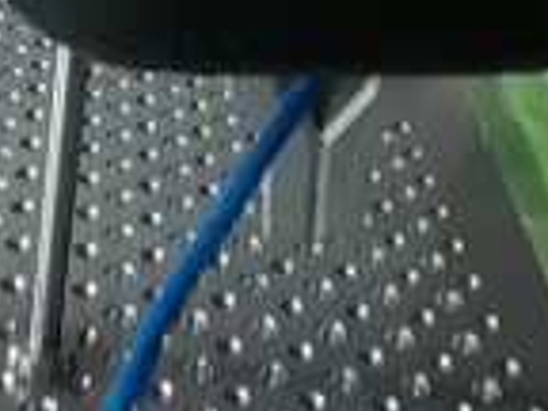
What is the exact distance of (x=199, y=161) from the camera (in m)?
0.402

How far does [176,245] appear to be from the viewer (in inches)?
13.89

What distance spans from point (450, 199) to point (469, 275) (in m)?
0.045

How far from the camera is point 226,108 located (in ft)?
1.426

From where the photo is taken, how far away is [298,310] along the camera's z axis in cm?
33.9

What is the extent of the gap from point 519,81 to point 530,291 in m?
0.165

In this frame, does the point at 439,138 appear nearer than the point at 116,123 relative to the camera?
No

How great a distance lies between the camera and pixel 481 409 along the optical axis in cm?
31.4

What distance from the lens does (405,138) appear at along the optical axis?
1.446 feet

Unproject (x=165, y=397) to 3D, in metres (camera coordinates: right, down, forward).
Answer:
(-0.028, 0.049, 0.298)

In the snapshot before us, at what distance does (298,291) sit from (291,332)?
0.021 meters

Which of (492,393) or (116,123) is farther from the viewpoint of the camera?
(116,123)

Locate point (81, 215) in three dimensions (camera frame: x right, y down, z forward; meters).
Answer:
(-0.060, 0.003, 0.361)

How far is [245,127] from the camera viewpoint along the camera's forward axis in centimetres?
42.6

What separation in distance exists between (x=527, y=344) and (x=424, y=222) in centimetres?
6.4

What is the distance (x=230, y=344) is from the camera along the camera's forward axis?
1.047ft

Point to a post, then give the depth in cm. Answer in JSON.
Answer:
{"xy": [58, 195], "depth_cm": 26.8}
